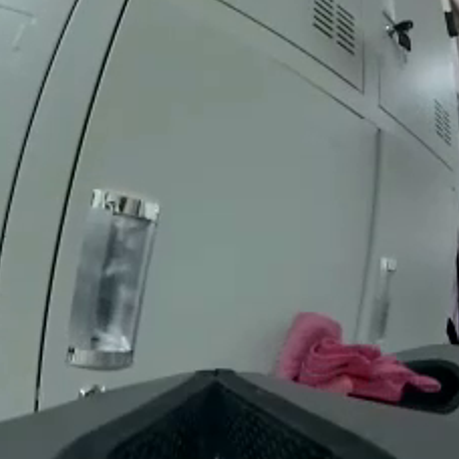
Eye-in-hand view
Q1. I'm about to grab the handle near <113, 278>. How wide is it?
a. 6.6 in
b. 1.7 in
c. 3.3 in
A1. b

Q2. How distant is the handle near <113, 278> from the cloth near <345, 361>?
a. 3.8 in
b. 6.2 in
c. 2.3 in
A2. b

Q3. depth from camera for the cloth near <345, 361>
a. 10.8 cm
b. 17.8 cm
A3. b

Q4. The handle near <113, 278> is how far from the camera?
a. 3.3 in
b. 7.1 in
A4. b

